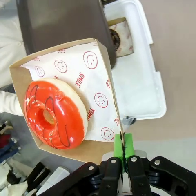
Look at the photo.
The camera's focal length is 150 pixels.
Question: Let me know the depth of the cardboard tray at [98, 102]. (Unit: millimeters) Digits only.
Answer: 169

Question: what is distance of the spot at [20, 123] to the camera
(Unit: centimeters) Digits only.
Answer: 291.5

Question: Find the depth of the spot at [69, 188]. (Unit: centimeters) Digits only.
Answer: 7.9

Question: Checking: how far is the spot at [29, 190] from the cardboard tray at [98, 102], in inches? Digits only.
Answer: 136.8

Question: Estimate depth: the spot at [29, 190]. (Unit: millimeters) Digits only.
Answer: 2559

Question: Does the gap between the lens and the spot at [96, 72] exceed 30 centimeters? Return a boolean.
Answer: False

